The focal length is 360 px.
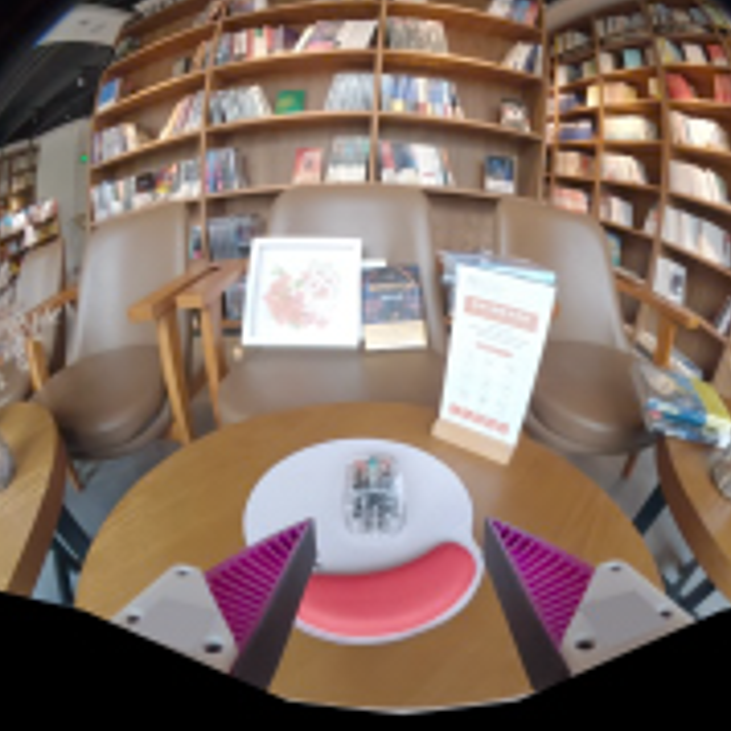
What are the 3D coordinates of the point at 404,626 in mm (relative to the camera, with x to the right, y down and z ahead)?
(25, 199, 222)

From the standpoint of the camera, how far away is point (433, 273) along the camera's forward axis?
943 millimetres

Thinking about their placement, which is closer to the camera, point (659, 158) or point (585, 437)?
point (585, 437)

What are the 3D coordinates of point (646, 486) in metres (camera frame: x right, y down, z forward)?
(1.026, 0.435, 0.963)

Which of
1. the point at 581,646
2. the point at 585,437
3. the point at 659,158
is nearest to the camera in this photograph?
the point at 581,646

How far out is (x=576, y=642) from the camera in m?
0.054

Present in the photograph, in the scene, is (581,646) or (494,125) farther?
(494,125)

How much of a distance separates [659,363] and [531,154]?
1423 millimetres

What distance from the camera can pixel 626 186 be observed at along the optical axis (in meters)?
1.981

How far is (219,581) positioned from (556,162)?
4094mm

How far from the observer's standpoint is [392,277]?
0.909m

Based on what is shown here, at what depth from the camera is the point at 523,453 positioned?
0.415 meters

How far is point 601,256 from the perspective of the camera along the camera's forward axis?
959 millimetres

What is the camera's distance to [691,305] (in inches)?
62.74

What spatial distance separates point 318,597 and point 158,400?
0.680 m

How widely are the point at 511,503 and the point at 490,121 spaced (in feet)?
7.136

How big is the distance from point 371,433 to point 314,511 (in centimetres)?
14.1

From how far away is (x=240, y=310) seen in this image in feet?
5.953

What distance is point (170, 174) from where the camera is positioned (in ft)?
5.270

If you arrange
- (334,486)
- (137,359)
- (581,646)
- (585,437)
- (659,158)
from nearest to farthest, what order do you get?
(581,646), (334,486), (585,437), (137,359), (659,158)

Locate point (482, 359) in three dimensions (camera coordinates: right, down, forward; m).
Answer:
(0.129, -0.008, 0.385)

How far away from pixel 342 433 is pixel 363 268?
572 mm

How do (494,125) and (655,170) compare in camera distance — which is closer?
(494,125)
